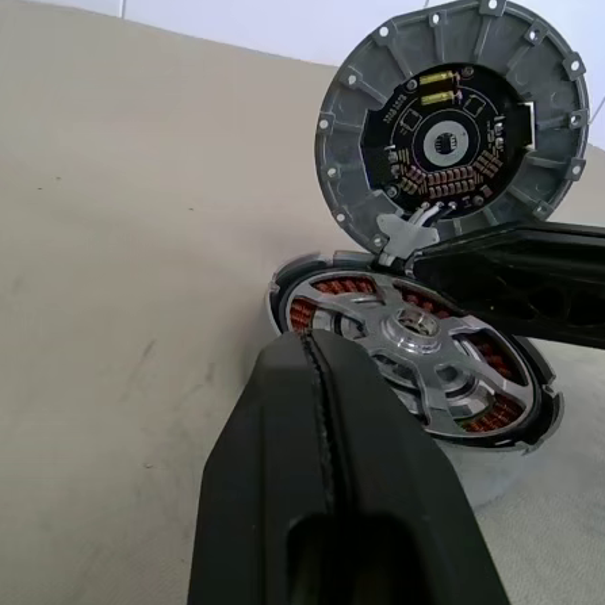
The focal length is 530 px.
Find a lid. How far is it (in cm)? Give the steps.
Position in the image: (452, 127)
Edges: (316, 155), (585, 89)
Span in the image = sqrt((585 - 316)^2 + (155 - 89)^2) = 277 px
Physical span ≈ 9.0 cm
Depth = focal length * physical span / span in the image = 530 * 9.0 / 277 = 17.2 cm
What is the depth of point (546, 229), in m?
0.133
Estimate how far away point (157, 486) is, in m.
0.123
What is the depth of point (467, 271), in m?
0.140
